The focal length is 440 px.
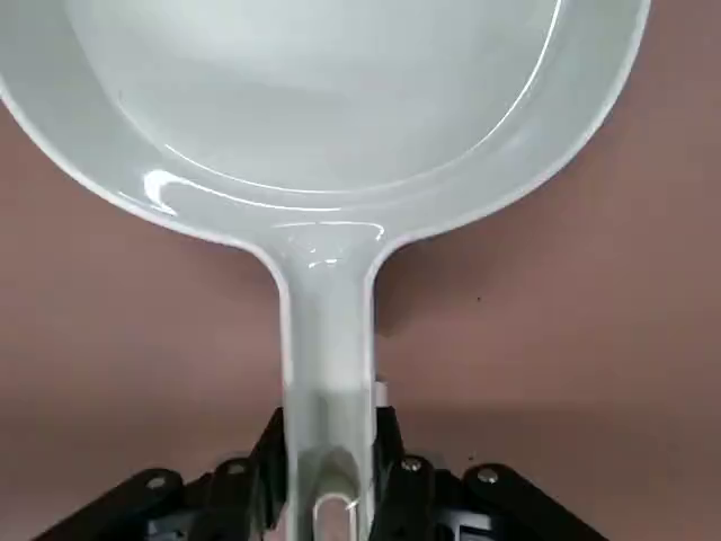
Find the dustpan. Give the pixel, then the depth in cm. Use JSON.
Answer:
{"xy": [326, 100], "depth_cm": 18.4}

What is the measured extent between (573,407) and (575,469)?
4.5 centimetres

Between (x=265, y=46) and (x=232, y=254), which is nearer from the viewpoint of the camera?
(x=265, y=46)

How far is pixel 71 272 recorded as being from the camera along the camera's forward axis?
22.1cm

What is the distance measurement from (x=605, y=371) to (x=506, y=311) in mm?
74

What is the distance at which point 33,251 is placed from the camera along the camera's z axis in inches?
8.55

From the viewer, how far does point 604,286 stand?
0.790 feet

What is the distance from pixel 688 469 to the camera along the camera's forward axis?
27.7 cm

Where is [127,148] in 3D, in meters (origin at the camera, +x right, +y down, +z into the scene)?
(-0.087, -0.046, 0.161)

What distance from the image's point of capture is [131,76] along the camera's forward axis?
0.17m

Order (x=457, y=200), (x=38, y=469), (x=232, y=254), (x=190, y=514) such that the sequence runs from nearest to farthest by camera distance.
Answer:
(x=190, y=514)
(x=457, y=200)
(x=232, y=254)
(x=38, y=469)

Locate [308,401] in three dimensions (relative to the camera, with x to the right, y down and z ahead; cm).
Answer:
(-1.6, 4.0, 13.3)

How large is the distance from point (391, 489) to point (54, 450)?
0.24 m

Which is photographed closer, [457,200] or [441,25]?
[457,200]

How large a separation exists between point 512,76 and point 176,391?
23.1 centimetres

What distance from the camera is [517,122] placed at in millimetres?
171

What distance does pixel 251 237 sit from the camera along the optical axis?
14.4 centimetres

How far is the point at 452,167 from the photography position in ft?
0.57
